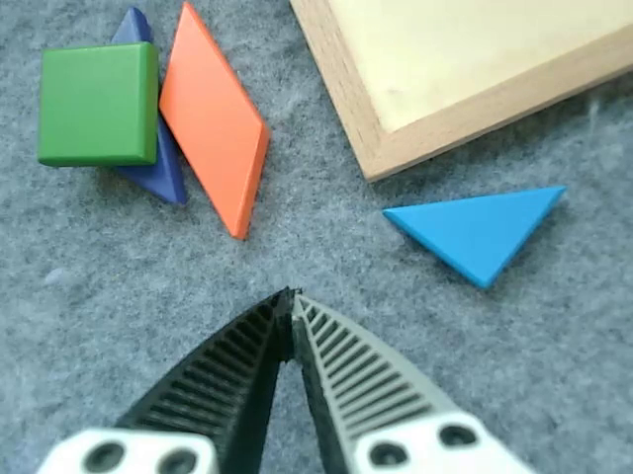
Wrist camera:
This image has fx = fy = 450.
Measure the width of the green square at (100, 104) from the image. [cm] Around 3.5 cm.
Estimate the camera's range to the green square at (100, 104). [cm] Around 12.7 cm.
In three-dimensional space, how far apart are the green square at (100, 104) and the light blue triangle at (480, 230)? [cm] Around 11.0 cm.
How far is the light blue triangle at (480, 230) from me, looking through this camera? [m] Around 0.112 m.
